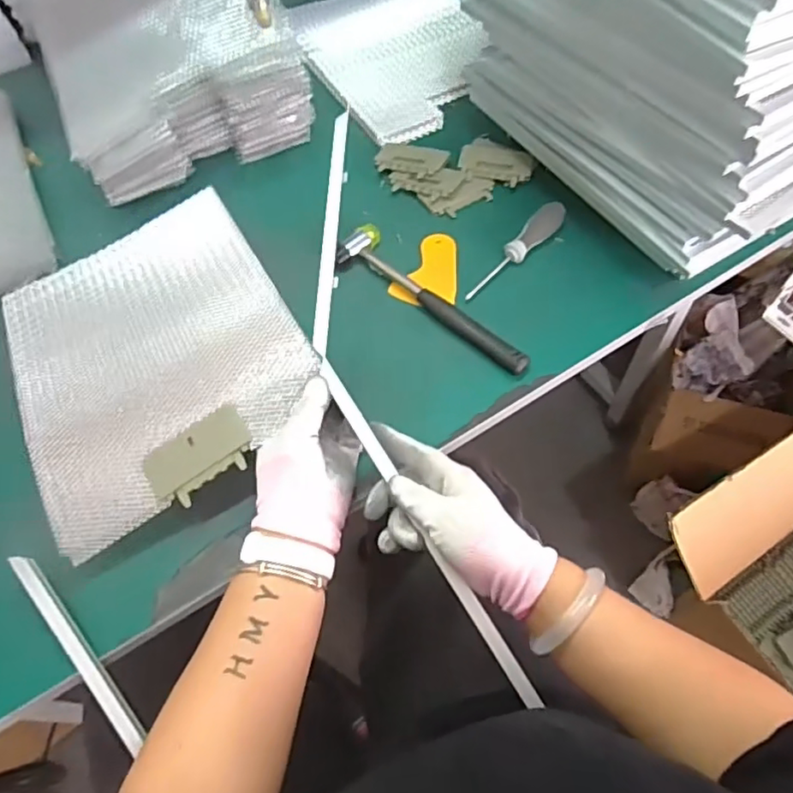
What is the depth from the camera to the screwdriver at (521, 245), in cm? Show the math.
Opposite edges: (563, 204), (466, 301)
Physical span parallel to the image plane ≈ 14.5 cm
Span in pixels = √((563 - 466)² + (301 - 204)²) = 137 px
Focal length ≈ 600 px
Depth = focal length · physical span / span in pixels = 600 · 14.5 / 137 = 63.5 cm
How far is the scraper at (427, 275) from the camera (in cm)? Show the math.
Opposite edges: (448, 234), (448, 301)
Physical span parallel to the image plane ≈ 7.2 cm
Span in pixels = 301 - 234 = 67 px
Depth = focal length · physical span / span in pixels = 600 · 7.2 / 67 = 64.5 cm
